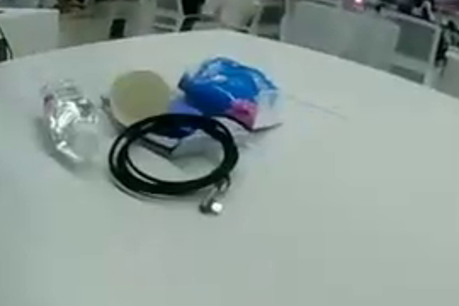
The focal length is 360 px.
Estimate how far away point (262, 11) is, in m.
2.95
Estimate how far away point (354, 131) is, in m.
0.52
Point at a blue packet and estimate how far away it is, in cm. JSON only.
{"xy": [228, 90], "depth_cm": 45.8}
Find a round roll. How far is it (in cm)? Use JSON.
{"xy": [141, 96], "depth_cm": 39.7}
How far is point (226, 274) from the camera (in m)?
0.25
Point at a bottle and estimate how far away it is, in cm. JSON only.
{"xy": [67, 119], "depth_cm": 34.9}
